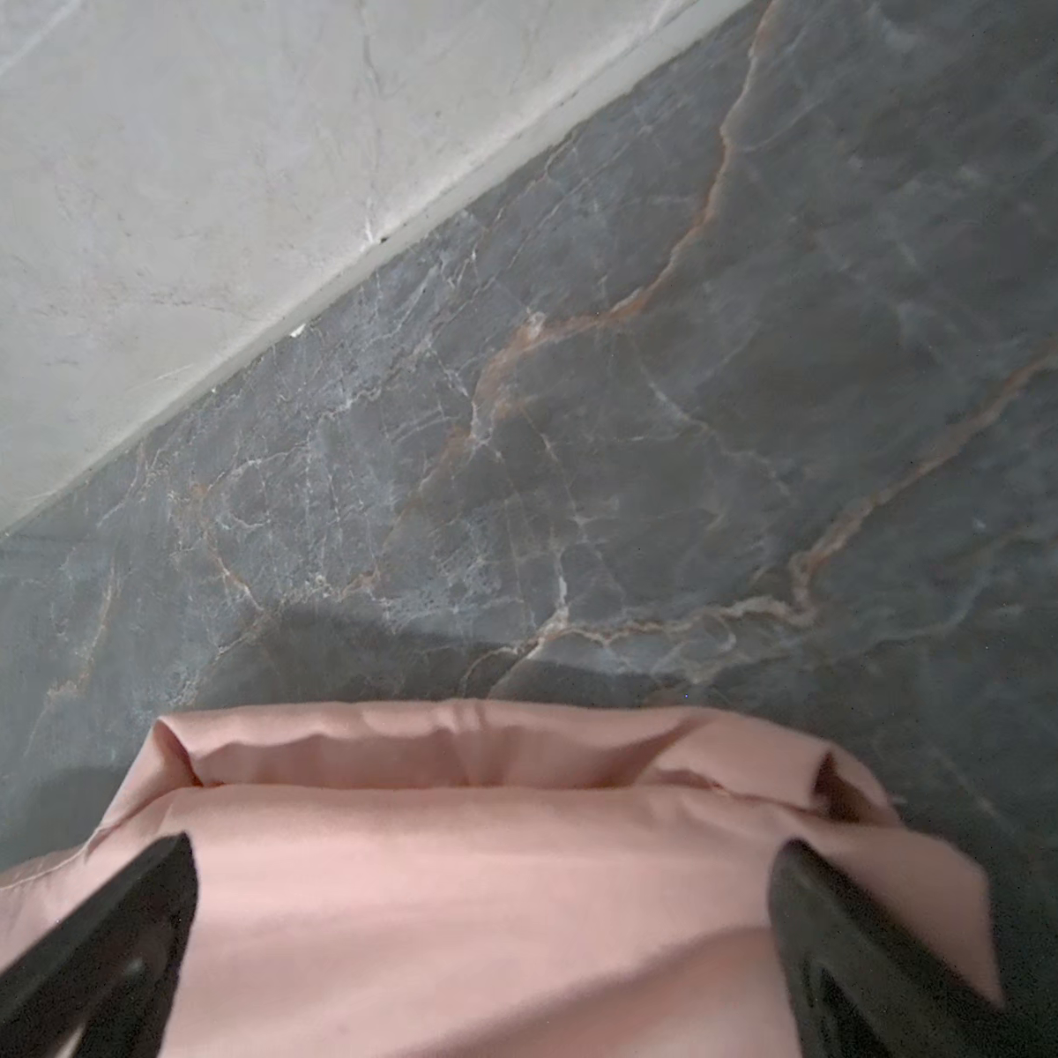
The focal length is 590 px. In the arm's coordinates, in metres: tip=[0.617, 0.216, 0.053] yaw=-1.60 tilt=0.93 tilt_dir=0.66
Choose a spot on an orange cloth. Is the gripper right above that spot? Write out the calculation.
Orange cloth: at (481, 875)
Spot straight below the gripper: (555, 835)
Gap right in the image ~ -0.018 m
Gap up in the image ~ -0.010 m
Image right, in the arm's axes = (cos(yaw), sin(yaw)) = (cos(-1.60), sin(-1.60)) = (-0.029, -1.000)
Image up, in the arm's axes = (-sin(yaw), cos(yaw)) = (1.000, -0.029)
Move = gap right * image right + gap up * image up = -0.018 * (-0.029, -1.000) + (-0.010) * (1.000, -0.029) = (-0.009, 0.018) m
Goal = tip + move = (0.617, 0.216) + (-0.009, 0.018) = (0.608, 0.234) m
Length of the move = sqrt((-0.009)**2 + 0.018**2) = 0.02012 m
Lined up (within 0.02 m)? 0.02012 >= 0.02, so no
